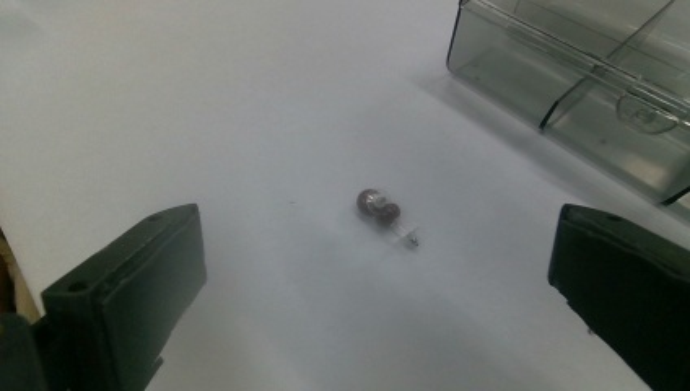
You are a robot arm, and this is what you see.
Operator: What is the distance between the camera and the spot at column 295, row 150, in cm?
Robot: I'd estimate 17.8 centimetres.
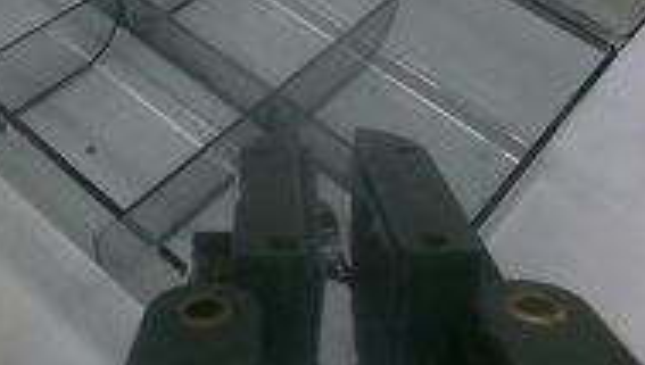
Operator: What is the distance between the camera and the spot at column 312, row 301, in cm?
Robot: I'd estimate 7.9 centimetres.
